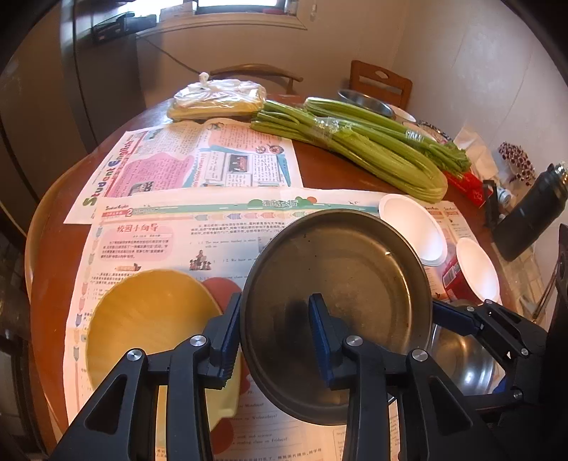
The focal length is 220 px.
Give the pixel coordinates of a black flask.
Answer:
(529, 216)

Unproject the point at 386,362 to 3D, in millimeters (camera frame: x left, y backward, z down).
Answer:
(-42, -70, 48)

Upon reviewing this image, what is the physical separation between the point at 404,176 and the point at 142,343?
1.431 ft

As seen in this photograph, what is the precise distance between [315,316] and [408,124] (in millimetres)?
597

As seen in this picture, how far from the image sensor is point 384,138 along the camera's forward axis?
0.33m

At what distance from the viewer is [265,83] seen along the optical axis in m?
1.01

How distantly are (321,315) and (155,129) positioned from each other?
0.47 meters

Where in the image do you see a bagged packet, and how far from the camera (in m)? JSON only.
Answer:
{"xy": [217, 99], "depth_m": 0.371}

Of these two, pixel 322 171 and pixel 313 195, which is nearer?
pixel 313 195

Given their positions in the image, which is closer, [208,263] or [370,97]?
[208,263]

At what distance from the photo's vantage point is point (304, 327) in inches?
5.03

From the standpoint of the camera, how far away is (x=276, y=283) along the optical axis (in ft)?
0.43

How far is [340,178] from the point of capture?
0.34 metres

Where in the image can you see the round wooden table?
(50, 277)

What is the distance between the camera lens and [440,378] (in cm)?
5.1

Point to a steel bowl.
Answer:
(462, 358)

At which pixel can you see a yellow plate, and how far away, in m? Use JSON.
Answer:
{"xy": [149, 319], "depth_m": 0.167}

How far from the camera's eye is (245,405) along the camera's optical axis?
0.15 m

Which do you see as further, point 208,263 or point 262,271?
point 208,263

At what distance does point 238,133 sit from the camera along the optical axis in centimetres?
37.5

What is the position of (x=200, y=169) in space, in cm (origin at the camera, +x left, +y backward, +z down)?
(12.1, -30.3, -11.1)

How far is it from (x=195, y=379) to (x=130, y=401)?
0.084 ft
